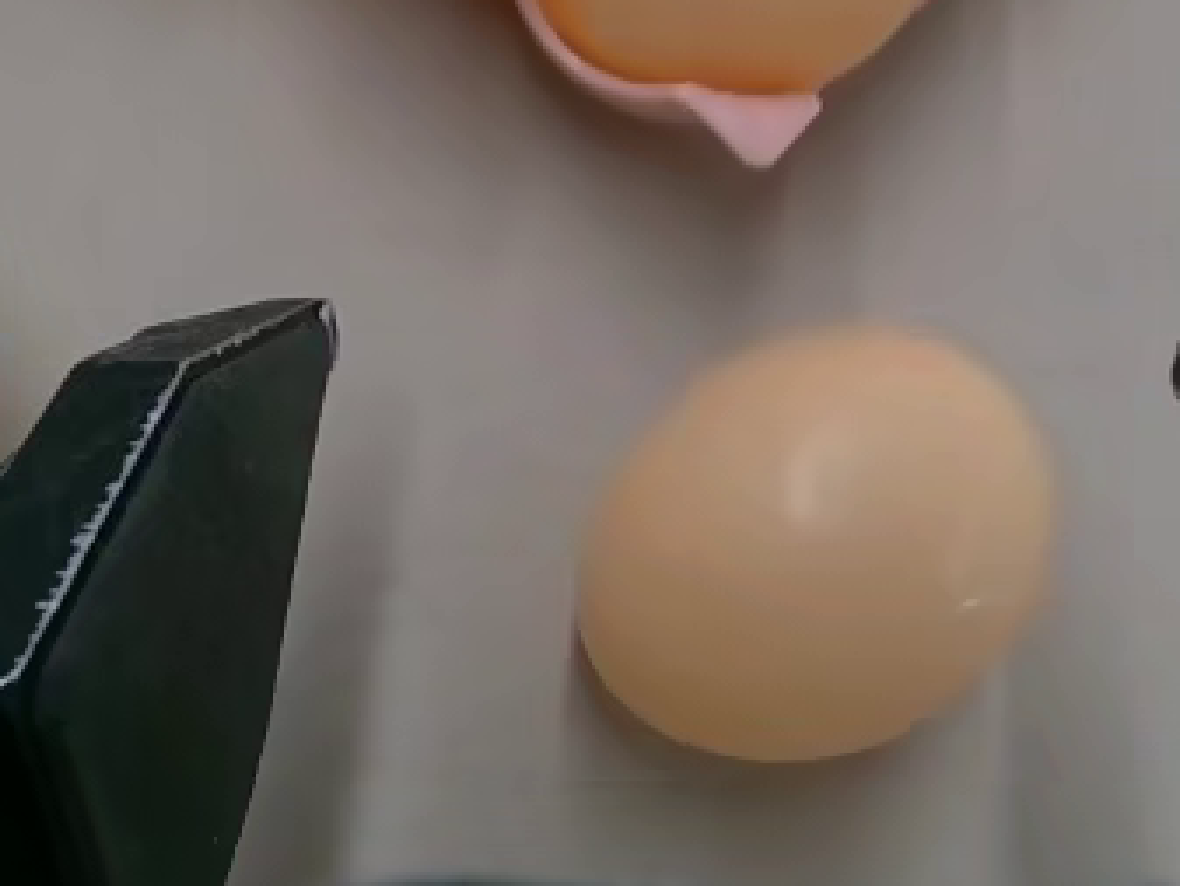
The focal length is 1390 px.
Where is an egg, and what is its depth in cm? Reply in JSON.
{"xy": [821, 541], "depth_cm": 11.2}
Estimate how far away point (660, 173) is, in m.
0.162
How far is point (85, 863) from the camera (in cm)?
6.1
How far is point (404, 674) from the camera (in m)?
0.125
